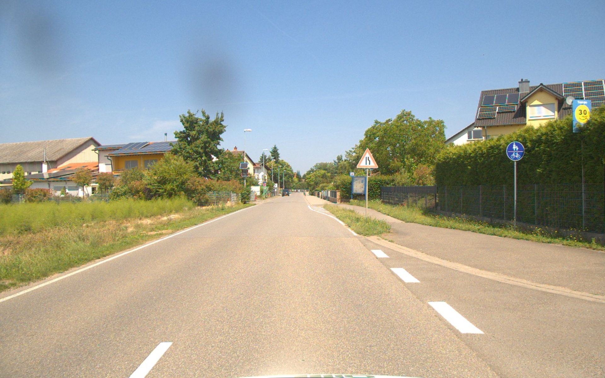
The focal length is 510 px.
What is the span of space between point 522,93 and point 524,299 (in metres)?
47.8

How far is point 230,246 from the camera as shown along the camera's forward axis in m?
13.4

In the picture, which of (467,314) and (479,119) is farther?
(479,119)

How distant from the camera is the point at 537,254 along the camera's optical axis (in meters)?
11.6

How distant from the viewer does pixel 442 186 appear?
27138 millimetres

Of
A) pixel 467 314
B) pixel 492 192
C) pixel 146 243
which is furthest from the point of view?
pixel 492 192

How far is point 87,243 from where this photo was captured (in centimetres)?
1474

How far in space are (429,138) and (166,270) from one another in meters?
47.3

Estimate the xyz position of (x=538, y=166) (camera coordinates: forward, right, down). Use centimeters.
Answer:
(1605, 729, -58)

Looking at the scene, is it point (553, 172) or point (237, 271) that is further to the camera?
point (553, 172)

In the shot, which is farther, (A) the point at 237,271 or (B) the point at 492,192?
(B) the point at 492,192

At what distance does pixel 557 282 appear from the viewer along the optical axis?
8442 millimetres

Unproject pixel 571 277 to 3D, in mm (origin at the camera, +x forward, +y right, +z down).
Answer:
(8755, 4547, 1496)

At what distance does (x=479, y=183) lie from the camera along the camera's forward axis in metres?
21.6

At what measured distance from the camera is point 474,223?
2021 cm

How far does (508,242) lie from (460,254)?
326cm

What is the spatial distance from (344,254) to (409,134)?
4525cm

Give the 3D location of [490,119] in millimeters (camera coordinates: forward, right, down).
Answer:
(47848, 17214, -5960)

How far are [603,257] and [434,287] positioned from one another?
520cm

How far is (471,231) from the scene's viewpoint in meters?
17.8

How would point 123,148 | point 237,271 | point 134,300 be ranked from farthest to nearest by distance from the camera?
point 123,148, point 237,271, point 134,300

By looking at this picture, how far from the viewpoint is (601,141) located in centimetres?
1295

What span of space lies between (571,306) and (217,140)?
174 ft
